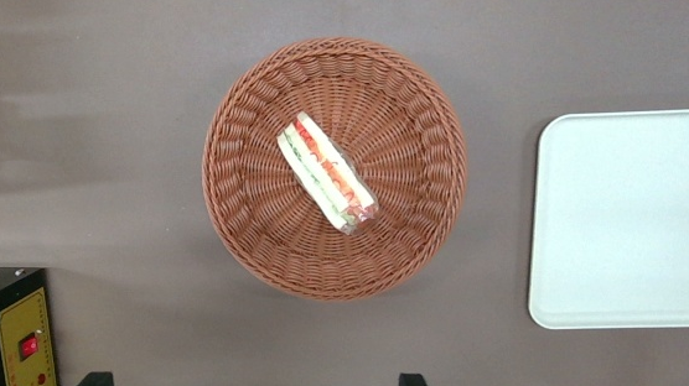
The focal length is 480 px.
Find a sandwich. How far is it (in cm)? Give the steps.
Pixel: (326, 173)
Edge pixels: (305, 188), (345, 158)
Size in pixels = sqrt((345 - 305)^2 + (188 - 158)^2) = 50 px
Real size ≈ 5.1 cm
Distance = focal length * real size / size in pixels = 480 * 5.1 / 50 = 49.0 cm
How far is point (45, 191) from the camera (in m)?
0.61
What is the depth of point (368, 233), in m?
0.59
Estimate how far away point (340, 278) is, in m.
0.58
